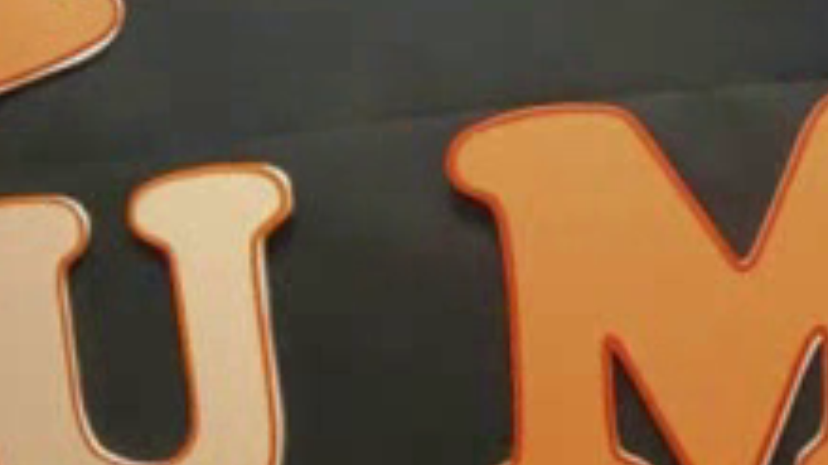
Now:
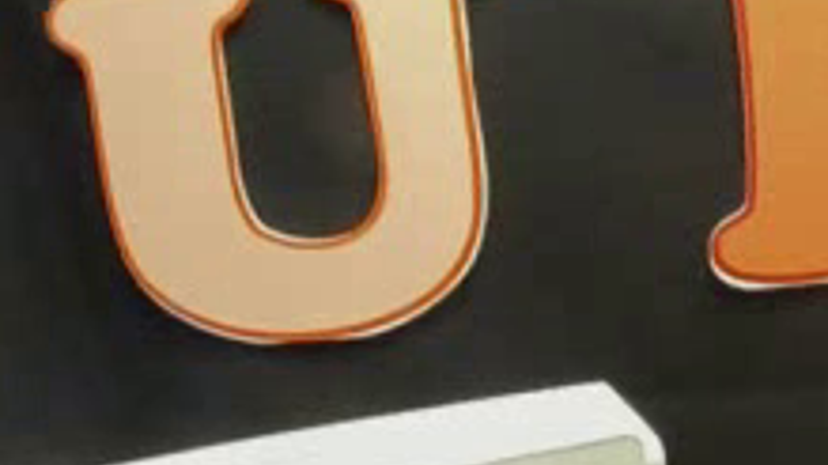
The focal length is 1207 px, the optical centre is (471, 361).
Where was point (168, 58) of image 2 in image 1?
[21, 289]
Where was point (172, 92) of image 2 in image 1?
[24, 321]
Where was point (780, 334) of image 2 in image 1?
out of view
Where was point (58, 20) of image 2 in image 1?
out of view
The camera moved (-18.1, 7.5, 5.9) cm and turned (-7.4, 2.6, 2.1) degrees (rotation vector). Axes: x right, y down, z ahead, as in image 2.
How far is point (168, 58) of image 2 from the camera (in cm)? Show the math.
Match in image 1: (21, 289)
Lens distortion: too large to triangulate
Depth by eye: about 81.1 cm
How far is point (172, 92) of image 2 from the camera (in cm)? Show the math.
Match in image 1: (24, 321)
Lens distortion: too large to triangulate
Depth by eye: about 81.5 cm
